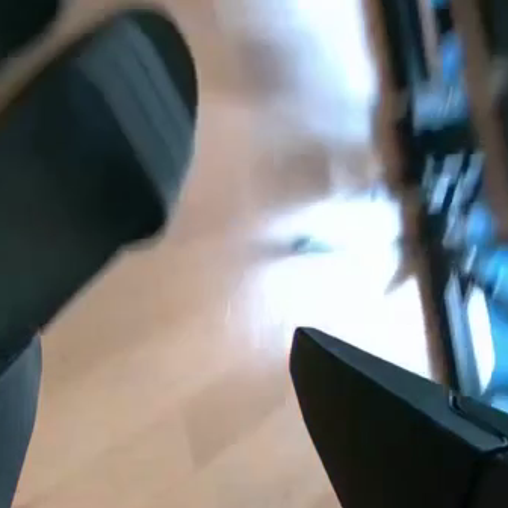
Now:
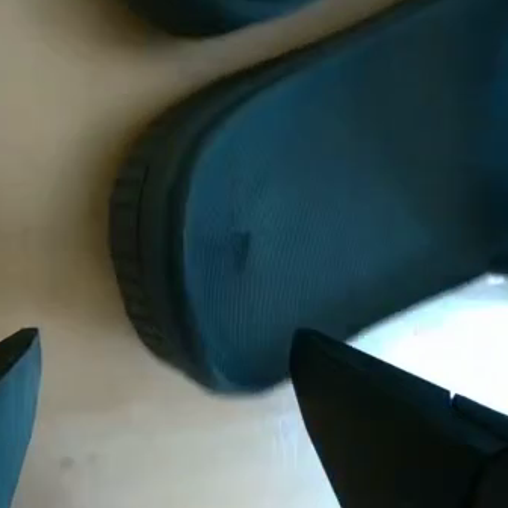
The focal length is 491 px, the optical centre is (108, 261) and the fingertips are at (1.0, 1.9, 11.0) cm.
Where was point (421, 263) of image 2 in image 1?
[72, 259]
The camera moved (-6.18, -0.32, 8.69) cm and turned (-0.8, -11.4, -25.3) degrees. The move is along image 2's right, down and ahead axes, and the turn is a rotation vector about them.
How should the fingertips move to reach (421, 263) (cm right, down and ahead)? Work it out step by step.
In image 1: (72, 259)
Lens distortion: small
Without the rotation = (72, 259) rotated by (0.8, 11.4, 25.3) degrees = (173, 258)
Parallax in x = 173 - 421 = -248 px
Pixels from centre = 173 - 108 = 65 px
Depth = (focal length · move right - pixels from centre · move ahead) / parallax = (491 · (-6.18) - 65 · 8.69) / (-248) = (-3034.38 - 564.85) / (-248) = -3599.23 / (-248) = 14.5 cm
Right of the camera = (x - centre x) · depth / focal length = (421 - 108) · 14.5 / 491 = 9.2 cm
Down from the camera = (y - centre y) · depth / focal length = (263 - 261) · 14.5 / 491 = 0.1 cm
Offset = (right, down, depth) - fingertips = (9.2, 0.1, 14.5) - (1.0, 1.9, 11.0) = (8.2, -1.8, 3.5) cm
Is that point where the fingertips would close? no
